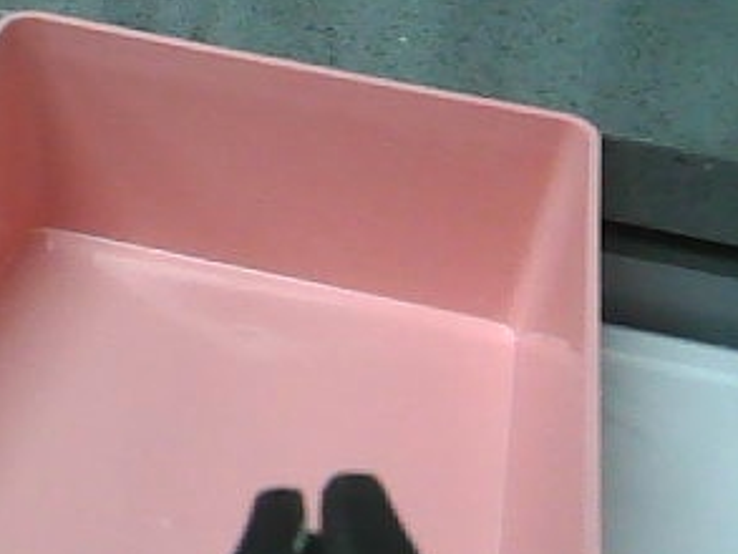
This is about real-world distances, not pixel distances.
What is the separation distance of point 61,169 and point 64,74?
0.148 feet

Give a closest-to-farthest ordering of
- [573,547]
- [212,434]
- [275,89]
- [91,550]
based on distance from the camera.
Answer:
[573,547] < [91,550] < [212,434] < [275,89]

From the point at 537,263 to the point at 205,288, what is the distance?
0.458 feet

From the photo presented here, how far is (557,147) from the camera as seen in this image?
1.611 ft

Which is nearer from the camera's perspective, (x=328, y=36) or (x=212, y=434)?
(x=212, y=434)

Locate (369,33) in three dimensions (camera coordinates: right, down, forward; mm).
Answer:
(0, -107, 541)

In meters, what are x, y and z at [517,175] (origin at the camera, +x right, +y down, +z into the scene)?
(0.059, -0.041, 0.497)

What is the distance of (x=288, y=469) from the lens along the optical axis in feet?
1.473

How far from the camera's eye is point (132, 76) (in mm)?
493

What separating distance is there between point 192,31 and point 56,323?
0.442 feet

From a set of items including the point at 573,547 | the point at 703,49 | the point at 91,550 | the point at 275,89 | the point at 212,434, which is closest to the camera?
the point at 573,547

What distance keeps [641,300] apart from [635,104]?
8.8cm

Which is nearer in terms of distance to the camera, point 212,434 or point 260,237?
point 212,434

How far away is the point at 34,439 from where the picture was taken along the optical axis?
1.445ft

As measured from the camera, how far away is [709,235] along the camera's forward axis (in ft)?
1.700

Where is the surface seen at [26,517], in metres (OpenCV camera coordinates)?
(-0.114, 0.080, 0.412)

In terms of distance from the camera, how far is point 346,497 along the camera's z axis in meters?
0.111

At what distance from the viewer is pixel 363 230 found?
51.9 cm

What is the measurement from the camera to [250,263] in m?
0.537

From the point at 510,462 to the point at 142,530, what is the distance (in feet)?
0.459

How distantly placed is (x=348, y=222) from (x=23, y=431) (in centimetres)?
15.9

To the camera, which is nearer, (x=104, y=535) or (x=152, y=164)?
(x=104, y=535)

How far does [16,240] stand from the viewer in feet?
1.704
